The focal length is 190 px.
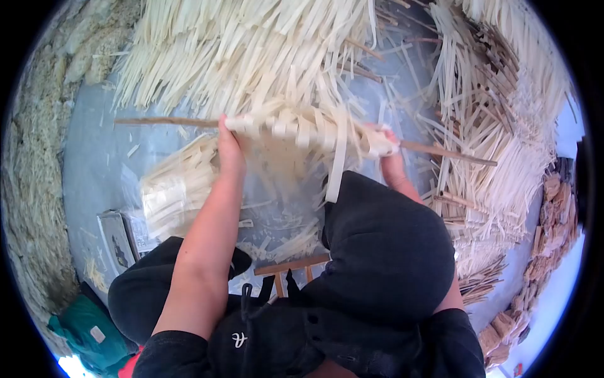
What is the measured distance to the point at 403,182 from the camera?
1.174 feet

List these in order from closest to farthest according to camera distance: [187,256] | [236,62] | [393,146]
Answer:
[187,256]
[393,146]
[236,62]

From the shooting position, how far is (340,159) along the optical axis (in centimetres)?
31.4

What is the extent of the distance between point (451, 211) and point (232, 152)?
2.416ft

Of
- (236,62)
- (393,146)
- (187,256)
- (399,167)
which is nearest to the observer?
(187,256)

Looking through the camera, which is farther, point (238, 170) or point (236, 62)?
point (236, 62)

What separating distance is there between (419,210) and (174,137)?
72.0 cm

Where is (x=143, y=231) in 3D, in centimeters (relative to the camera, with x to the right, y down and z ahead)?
(-59.5, 17.9, 56.7)

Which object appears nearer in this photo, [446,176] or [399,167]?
[399,167]

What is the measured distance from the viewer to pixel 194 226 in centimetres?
28.9

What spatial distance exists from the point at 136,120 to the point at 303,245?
647 mm

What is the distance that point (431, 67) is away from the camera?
0.555m

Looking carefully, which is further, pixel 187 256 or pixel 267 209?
pixel 267 209

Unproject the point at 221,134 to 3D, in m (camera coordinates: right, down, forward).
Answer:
(-0.147, -0.102, 0.354)

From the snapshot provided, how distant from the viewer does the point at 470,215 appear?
0.491 m

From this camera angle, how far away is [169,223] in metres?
0.502

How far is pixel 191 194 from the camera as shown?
0.490 meters

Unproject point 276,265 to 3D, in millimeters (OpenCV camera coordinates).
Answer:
(-65, 278, 629)

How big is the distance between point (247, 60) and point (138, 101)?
503mm

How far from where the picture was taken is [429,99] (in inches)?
23.09

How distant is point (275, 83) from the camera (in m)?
0.518

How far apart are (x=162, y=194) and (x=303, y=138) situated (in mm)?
459

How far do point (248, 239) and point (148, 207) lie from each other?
36.1 centimetres
